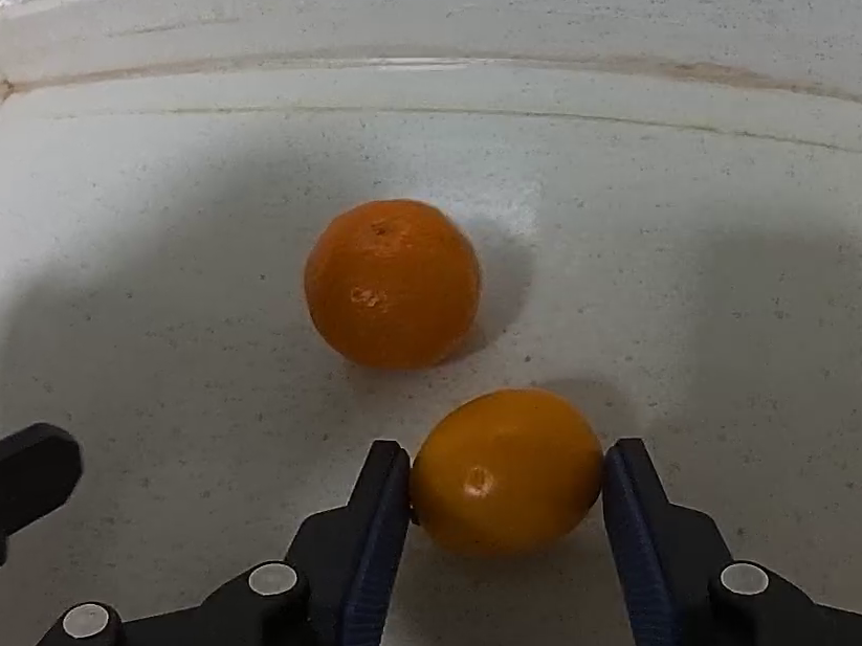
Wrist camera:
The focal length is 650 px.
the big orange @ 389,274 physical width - 3.9 cm.
